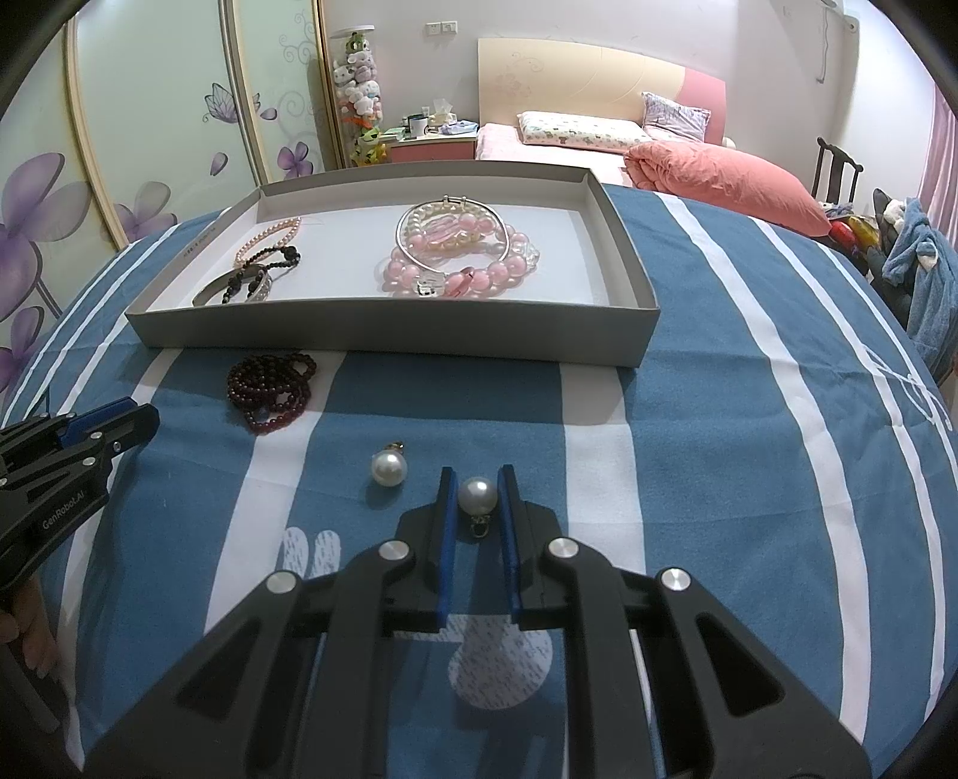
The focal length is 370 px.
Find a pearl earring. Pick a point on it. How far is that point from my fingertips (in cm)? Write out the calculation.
Where the fingertips would meet: at (480, 492), depth ≈ 12.9 cm
Pearl earring: at (387, 466), depth ≈ 12.4 cm
Ahead = object depth - fingertip depth = 12.4 - 12.9 = -0.5 cm
Right of the fingertips ≈ -3.2 cm
Down from the fingertips ≈ -1.0 cm
Distance = √(ahead² + right² + down²) = √((-0.5)² + (-3.2)² + (-1.0)²) = 3.4 cm
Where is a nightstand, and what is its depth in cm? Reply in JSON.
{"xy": [434, 144], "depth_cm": 154.6}
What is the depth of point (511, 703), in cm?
8.1
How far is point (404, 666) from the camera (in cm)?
8.9
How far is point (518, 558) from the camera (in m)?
0.078
